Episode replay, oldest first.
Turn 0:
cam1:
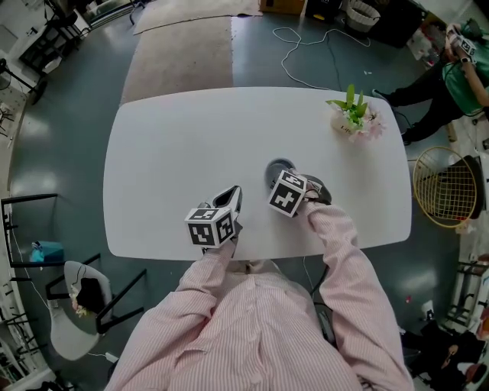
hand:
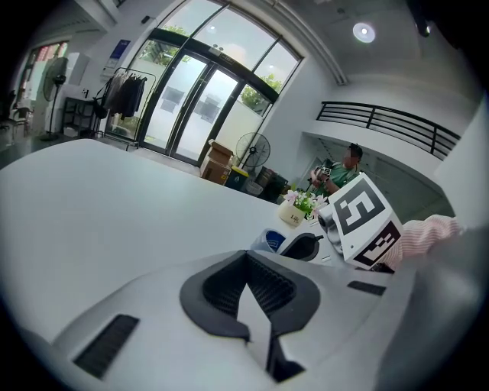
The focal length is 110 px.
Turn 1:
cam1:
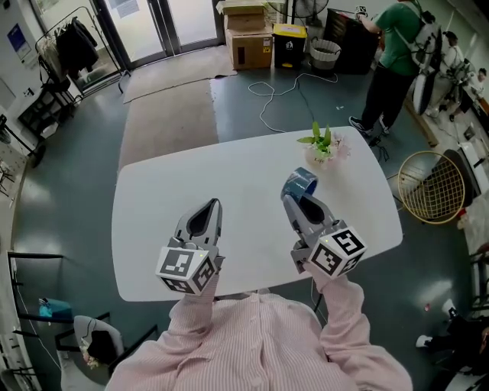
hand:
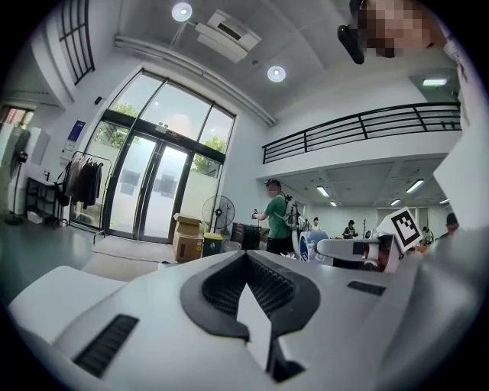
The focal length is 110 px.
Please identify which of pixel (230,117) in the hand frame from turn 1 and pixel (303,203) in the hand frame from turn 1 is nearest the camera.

Pixel (230,117) in the hand frame from turn 1.

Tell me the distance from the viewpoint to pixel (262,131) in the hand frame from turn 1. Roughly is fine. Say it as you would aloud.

Four thousand one hundred twenty millimetres.

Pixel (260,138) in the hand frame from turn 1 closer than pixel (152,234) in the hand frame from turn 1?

No.

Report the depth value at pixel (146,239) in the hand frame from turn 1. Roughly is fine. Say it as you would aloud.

Two thousand four millimetres.

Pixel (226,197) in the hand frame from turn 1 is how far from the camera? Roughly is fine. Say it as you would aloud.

Two thousand eight hundred twenty-one millimetres.

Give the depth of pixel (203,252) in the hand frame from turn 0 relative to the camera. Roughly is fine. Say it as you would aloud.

One hundred eighty-seven millimetres.

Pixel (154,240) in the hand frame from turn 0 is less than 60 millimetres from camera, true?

No.

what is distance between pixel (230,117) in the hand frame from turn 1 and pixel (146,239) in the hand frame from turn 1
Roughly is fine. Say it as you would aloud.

Four thousand three hundred fifty-two millimetres.

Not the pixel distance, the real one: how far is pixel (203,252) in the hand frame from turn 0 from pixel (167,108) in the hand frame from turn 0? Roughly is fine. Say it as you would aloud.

Two thousand nine hundred sixty-nine millimetres.

